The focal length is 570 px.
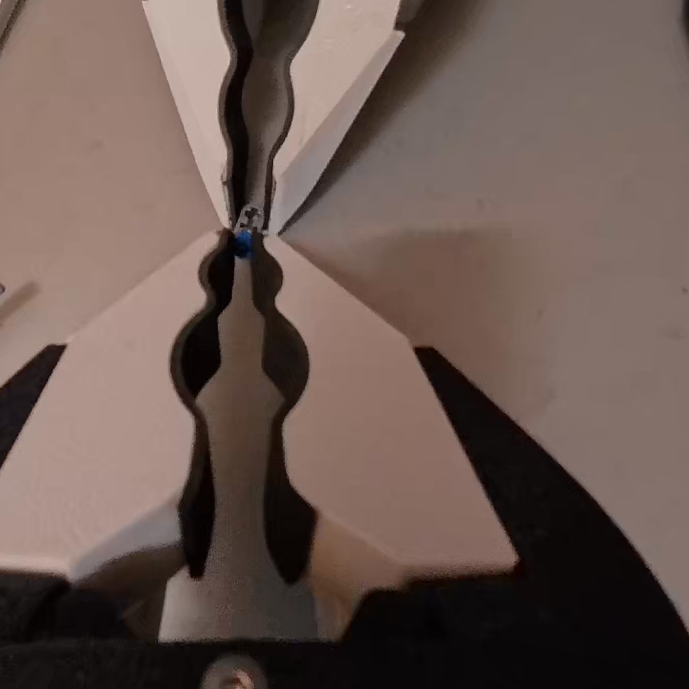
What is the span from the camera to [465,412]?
9.0 cm

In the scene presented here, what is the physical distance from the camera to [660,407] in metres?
0.185

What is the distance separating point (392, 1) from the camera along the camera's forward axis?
12.5 centimetres

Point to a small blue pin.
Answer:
[243, 244]

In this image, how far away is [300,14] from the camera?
0.597 feet

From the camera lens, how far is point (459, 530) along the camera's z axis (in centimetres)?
7.4

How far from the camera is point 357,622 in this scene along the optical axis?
0.062 meters

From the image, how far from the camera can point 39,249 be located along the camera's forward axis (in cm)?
15.9

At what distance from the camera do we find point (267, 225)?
0.165 m
